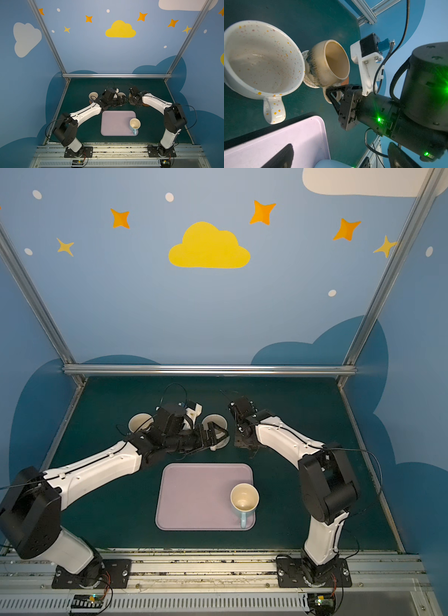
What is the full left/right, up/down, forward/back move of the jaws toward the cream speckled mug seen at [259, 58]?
left by 0.157 m, up by 0.062 m, forward by 0.133 m
